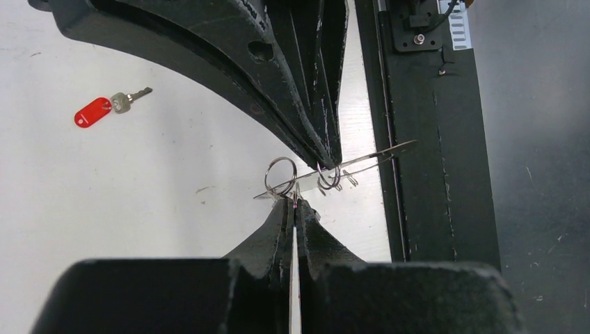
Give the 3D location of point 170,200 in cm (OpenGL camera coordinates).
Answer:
(-16.2, -3.9, -37.9)

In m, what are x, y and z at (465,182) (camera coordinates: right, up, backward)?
(0.228, -0.018, -0.410)

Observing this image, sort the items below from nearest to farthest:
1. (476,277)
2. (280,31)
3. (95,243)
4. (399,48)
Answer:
1. (476,277)
2. (280,31)
3. (95,243)
4. (399,48)

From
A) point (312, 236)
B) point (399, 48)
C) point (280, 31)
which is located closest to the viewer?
point (312, 236)

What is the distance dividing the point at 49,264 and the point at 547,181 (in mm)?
667

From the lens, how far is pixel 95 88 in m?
0.377

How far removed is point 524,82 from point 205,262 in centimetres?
53.1

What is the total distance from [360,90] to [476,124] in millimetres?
170

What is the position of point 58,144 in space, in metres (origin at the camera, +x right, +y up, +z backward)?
(-0.299, 0.031, -0.371)

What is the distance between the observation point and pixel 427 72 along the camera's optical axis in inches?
16.27

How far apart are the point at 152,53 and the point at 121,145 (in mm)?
326

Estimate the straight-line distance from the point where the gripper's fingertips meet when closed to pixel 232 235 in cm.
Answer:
25.7

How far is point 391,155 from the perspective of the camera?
1.340ft

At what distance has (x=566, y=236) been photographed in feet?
1.382

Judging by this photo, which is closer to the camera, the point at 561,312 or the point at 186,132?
the point at 186,132

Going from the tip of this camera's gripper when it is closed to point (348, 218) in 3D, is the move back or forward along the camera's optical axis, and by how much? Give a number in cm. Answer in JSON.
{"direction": "forward", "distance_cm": 24.6}

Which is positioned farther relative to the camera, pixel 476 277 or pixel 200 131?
pixel 200 131

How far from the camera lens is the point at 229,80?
0.372ft

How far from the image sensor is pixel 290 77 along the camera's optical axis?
0.112 m

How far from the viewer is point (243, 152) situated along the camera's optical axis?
38.9cm

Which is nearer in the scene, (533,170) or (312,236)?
(312,236)

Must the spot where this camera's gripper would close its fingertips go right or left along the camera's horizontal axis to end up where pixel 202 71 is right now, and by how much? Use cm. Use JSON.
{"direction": "left", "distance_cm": 3.4}

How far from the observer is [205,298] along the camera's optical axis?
0.031 metres

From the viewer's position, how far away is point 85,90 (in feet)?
1.235

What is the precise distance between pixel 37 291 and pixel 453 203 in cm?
53.9

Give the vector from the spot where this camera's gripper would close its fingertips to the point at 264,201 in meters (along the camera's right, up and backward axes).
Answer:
(-0.042, -0.022, -0.239)

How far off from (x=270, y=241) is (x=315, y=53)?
84 millimetres
